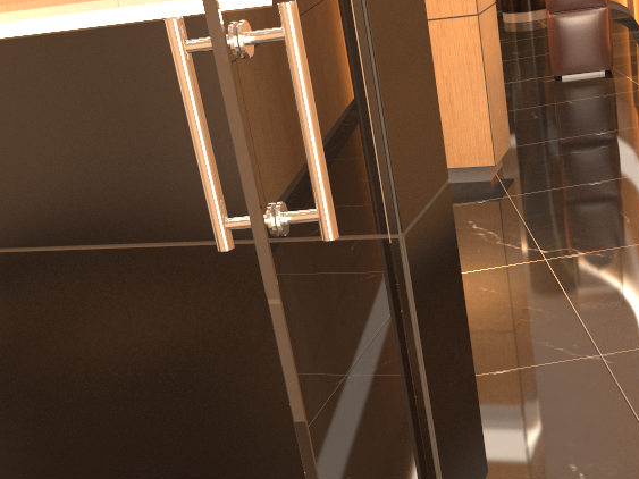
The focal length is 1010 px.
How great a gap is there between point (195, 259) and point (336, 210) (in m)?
0.79

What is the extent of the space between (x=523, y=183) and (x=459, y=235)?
2.70 feet

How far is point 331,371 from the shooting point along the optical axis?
1590mm

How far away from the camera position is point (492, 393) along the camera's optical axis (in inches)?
133

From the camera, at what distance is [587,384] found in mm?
3318

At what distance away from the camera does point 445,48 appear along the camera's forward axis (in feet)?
18.0

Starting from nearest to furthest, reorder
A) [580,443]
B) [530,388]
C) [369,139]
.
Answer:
[369,139] → [580,443] → [530,388]

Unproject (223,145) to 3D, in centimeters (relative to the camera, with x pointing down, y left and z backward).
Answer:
(-21, 21, -230)

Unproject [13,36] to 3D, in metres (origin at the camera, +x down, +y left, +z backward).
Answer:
(-0.46, 0.70, -2.41)

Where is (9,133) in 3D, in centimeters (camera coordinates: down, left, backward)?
(-25, 74, -251)

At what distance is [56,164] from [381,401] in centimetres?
105

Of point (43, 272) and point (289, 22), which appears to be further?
point (43, 272)

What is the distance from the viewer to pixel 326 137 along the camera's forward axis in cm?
172

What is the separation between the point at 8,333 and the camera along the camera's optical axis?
276 cm

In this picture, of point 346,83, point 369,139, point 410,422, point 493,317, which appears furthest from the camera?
point 493,317

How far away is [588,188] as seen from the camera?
17.3 feet

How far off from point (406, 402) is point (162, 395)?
73cm

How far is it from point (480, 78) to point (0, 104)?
344 centimetres

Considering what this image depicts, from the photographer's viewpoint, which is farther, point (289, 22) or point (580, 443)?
point (580, 443)

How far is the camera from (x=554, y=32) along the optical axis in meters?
7.82

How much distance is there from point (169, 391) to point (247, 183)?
143cm

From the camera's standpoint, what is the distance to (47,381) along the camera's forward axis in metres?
2.78

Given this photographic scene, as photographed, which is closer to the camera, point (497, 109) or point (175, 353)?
point (175, 353)
